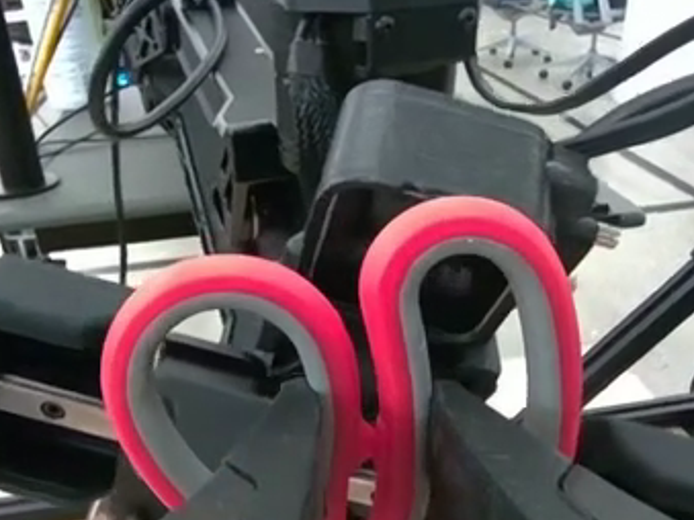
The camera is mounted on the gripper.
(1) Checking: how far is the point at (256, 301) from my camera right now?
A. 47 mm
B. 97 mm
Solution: B. 97 mm
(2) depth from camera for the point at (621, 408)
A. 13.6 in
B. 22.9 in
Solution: B. 22.9 in
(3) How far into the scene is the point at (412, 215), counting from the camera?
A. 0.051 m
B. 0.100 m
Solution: B. 0.100 m
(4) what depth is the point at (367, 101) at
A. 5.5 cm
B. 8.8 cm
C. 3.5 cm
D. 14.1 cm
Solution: D. 14.1 cm
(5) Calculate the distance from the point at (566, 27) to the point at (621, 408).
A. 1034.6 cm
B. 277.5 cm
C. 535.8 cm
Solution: C. 535.8 cm
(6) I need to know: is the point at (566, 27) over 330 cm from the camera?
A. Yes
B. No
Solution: A. Yes
